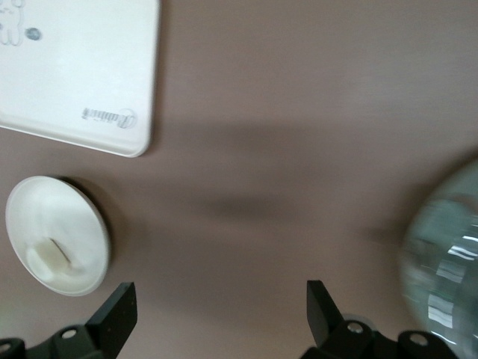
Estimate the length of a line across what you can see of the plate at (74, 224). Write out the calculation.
Physical size ≈ 20.6 cm
Opposite edges: (22, 180), (94, 289)
Size in pixels = √((94 − 22)² + (289 − 180)²) = 131 px
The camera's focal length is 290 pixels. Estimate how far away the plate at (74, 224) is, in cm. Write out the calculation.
Distance from the camera = focal length × physical size ÷ size in pixels = 290 × 20.6 ÷ 131 = 45.6 cm
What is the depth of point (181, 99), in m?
0.36
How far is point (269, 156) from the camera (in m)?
0.34
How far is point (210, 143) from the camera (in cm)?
36.2
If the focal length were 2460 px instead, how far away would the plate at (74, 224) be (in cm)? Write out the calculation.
Distance from the camera = focal length × physical size ÷ size in pixels = 2460 × 20.6 ÷ 131 = 386.8 cm
